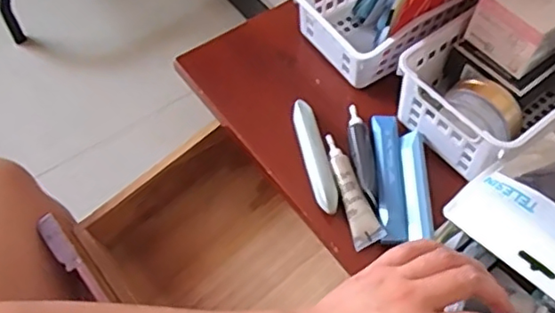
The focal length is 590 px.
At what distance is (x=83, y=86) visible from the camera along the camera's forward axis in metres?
1.459

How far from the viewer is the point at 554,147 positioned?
46.7 cm

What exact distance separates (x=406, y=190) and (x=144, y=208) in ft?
0.983

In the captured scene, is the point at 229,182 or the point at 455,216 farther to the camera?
the point at 229,182

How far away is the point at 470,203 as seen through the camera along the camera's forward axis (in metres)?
0.458

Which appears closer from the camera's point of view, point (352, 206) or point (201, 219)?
point (352, 206)

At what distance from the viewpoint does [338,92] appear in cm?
59.0

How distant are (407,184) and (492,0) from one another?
0.555ft

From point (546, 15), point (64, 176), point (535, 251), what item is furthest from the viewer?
point (64, 176)

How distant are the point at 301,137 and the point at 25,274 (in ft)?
0.943

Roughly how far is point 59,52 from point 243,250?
93.9 centimetres

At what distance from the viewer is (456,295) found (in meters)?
0.378

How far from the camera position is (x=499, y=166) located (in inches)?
18.54

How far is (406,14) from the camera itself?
51.4 cm

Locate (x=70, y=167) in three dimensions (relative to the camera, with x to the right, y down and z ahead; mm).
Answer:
(-403, 22, 1156)

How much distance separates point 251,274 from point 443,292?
0.277m

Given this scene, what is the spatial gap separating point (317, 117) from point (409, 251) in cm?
18.2

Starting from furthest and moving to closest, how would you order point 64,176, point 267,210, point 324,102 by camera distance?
point 64,176, point 267,210, point 324,102

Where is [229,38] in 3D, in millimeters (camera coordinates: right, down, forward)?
(-50, -124, 626)

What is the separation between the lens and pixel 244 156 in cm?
67.9

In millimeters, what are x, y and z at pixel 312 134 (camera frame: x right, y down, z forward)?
(32, -20, 539)

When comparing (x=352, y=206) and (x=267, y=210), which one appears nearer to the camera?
(x=352, y=206)

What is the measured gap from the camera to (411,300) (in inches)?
14.79
